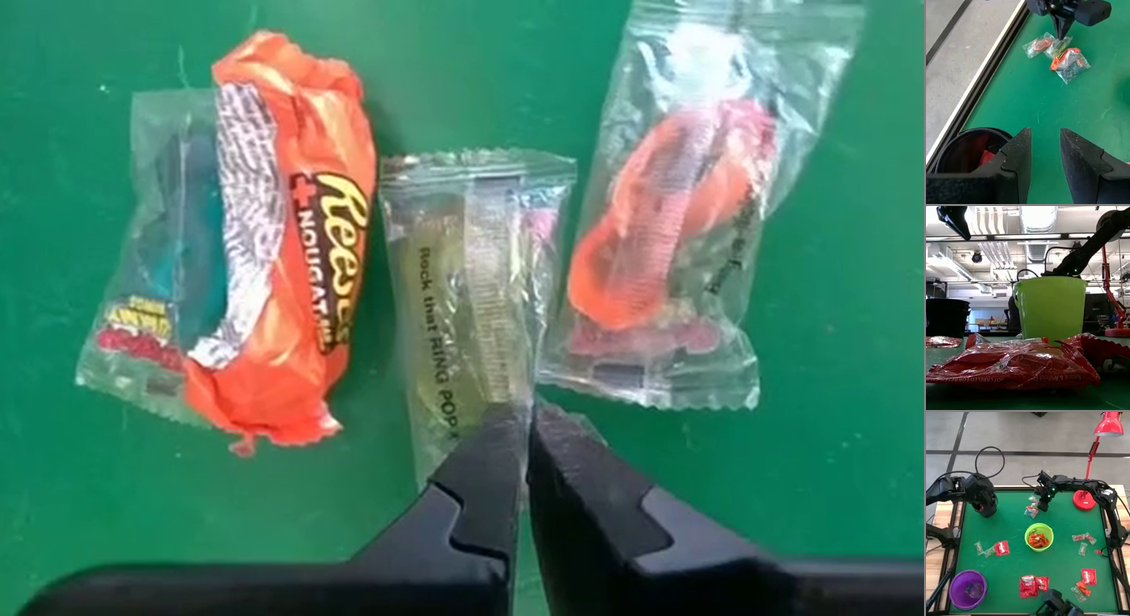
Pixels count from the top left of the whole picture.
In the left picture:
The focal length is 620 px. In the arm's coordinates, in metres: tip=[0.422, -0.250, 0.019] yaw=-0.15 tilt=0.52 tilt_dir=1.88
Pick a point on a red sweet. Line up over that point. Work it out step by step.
Red sweet: pixel (686, 225)
Going straight down, the gripper lands at: (544, 438)
Error right in the picture ≈ 0.027 m
Error up in the picture ≈ 0.038 m
Picture right, in the arm's axes = (cos(yaw), sin(yaw)) = (cos(-0.15), sin(-0.15)) = (0.989, -0.149)
Picture up, in the arm's axes = (-sin(yaw), cos(yaw)) = (0.149, 0.989)
Move = error right * picture right + error up * picture up = 0.027 * (0.989, -0.149) + 0.038 * (0.149, 0.989) = (0.032, 0.034) m
Goal = tip + move = (0.422, -0.250) + (0.032, 0.034) = (0.454, -0.216) m
Distance to move = sqrt(0.032^2 + 0.034^2) = 0.047 m
Lined up before the move (within 0.02 m)? 0.047 >= 0.02, so no
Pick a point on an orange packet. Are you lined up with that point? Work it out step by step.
Orange packet: pixel (291, 226)
Going straight down, the gripper lands at: (544, 438)
Error right in the picture ≈ -0.042 m
Error up in the picture ≈ 0.039 m
Picture right, in the arm's axes = (cos(yaw), sin(yaw)) = (cos(-0.15), sin(-0.15)) = (0.989, -0.149)
Picture up, in the arm's axes = (-sin(yaw), cos(yaw)) = (0.149, 0.989)
Move = error right * picture right + error up * picture up = -0.042 * (0.989, -0.149) + 0.039 * (0.149, 0.989) = (-0.036, 0.045) m
Goal = tip + move = (0.422, -0.250) + (-0.036, 0.045) = (0.386, -0.205) m
Distance to move = sqrt((-0.036)^2 + 0.045^2) = 0.058 m
Lined up (within 0.02 m)? 0.058 >= 0.02, so no
